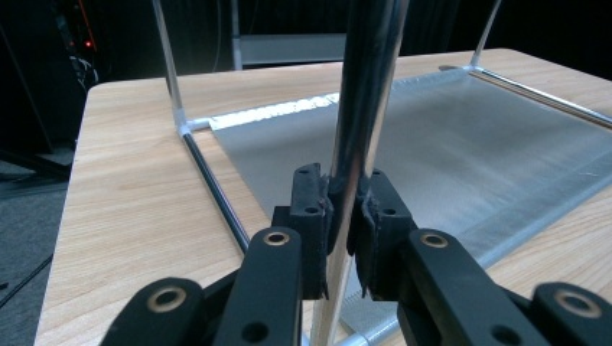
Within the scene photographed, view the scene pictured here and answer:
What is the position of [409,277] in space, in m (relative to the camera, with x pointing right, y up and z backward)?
(0.024, -0.024, -0.072)

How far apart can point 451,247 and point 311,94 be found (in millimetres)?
375

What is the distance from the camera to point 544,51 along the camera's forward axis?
3.695ft

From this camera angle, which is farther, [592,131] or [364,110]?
[592,131]

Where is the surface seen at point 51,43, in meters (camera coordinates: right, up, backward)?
(-0.882, 0.449, -1.074)

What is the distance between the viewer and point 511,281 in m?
0.203

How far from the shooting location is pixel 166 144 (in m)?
0.304

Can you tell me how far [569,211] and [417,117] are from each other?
0.181 metres

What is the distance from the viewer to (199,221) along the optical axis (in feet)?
0.746

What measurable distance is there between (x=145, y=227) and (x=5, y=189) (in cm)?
129.4

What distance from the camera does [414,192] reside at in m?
0.269

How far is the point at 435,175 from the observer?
0.292 m

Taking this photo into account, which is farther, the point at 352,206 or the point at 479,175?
the point at 479,175

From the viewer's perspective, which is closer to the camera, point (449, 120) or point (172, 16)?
point (449, 120)

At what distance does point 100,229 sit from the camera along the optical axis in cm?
21.5

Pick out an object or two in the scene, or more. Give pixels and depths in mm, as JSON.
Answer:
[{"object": "chrome post", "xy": [361, 117], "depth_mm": 75}]

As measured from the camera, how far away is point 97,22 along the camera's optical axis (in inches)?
58.40

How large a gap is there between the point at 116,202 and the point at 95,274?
0.213 feet
